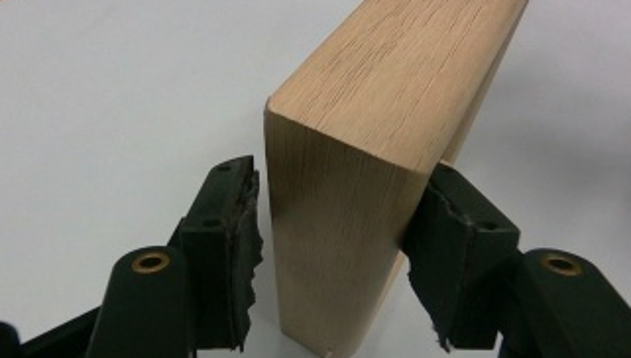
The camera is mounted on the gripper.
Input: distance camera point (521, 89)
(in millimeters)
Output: I'd say 266 mm.
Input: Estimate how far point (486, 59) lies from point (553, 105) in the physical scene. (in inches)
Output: The distance is about 8 in.
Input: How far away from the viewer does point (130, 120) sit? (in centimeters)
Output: Looks like 24 cm.
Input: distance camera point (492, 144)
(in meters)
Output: Depth: 0.24 m.
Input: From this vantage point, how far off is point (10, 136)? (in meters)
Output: 0.23 m.
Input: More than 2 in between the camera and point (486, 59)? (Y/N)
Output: Y
